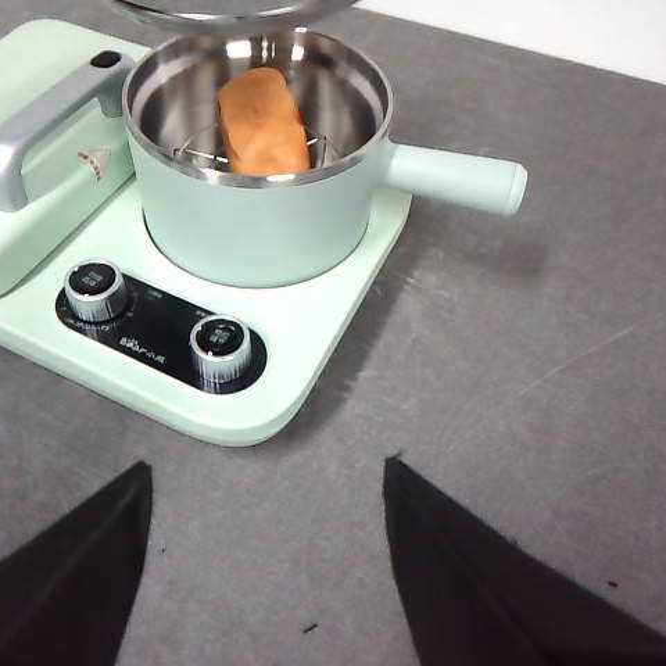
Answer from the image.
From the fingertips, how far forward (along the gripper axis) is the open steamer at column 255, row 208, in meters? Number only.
0.231

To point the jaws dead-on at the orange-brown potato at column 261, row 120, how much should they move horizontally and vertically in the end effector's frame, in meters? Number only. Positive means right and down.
[-0.003, -0.055]

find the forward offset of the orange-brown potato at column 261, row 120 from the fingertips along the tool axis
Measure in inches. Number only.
10.7

